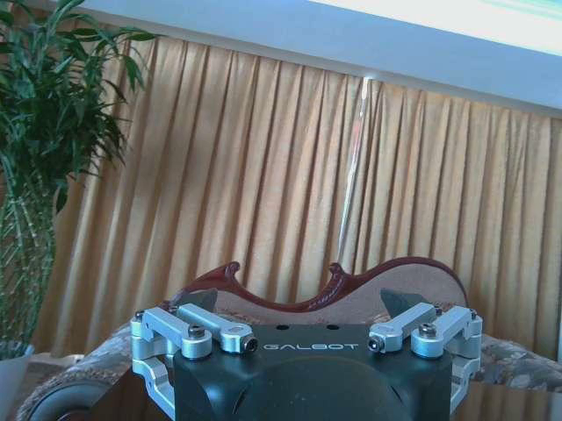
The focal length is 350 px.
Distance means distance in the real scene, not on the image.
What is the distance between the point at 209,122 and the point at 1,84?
1.175 metres

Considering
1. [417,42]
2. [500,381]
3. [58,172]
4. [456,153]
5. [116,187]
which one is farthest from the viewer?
[456,153]

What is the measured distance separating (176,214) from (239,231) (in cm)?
45.4

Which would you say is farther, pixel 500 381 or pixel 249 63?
pixel 249 63

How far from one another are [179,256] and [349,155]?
1411mm

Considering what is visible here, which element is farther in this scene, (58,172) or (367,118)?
(367,118)

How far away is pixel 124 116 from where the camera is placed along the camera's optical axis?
2343mm

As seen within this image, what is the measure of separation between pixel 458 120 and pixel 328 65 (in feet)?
3.646

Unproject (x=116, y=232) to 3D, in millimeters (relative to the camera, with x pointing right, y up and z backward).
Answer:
(-1116, -118, -2309)

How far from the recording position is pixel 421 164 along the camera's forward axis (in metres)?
2.632

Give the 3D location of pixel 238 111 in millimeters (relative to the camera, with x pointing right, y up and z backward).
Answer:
(-317, 743, -2475)

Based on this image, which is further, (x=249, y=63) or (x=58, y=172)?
(x=249, y=63)

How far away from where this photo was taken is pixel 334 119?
2537 mm

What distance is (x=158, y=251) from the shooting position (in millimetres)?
2379

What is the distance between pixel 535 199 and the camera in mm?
2683

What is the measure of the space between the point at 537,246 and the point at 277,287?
79.76 inches

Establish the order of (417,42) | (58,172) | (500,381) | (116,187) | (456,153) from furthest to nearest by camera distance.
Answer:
(456,153)
(116,187)
(417,42)
(58,172)
(500,381)

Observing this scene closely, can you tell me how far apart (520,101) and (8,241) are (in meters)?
3.303

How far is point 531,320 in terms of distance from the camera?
258.5 centimetres

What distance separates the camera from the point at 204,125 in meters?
2.441

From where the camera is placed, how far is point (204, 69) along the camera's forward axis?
8.077 ft

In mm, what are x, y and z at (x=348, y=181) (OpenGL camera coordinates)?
(475, 249, -2513)

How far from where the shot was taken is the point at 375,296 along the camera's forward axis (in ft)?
6.176
